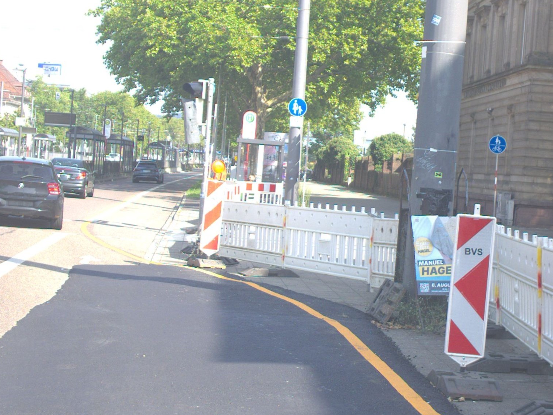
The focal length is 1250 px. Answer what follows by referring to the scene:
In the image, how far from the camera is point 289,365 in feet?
31.1

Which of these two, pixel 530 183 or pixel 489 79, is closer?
pixel 530 183

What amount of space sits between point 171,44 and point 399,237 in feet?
132

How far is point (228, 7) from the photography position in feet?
188

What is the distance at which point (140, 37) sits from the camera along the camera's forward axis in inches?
2208

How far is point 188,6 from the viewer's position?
5534 cm

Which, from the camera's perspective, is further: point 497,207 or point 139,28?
point 139,28

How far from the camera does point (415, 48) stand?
6132cm

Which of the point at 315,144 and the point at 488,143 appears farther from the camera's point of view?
the point at 488,143

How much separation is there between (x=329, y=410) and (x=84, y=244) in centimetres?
1464

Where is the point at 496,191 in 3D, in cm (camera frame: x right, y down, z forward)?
(833, -59, 4709)

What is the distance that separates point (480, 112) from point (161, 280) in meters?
37.4

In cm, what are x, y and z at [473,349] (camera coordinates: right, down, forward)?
(145, 104, 920)

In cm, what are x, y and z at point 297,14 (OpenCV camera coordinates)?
(97, -883, 5727)

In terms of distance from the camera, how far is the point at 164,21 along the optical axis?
177 feet

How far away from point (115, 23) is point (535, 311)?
5286 centimetres

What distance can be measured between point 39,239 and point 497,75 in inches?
1136

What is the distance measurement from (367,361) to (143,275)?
288 inches

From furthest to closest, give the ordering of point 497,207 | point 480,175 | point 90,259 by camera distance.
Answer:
point 480,175, point 497,207, point 90,259

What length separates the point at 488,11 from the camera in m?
51.2

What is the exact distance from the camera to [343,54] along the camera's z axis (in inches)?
2433

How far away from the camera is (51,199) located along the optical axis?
81.5 feet

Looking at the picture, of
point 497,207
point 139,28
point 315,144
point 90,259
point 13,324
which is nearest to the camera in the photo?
point 13,324
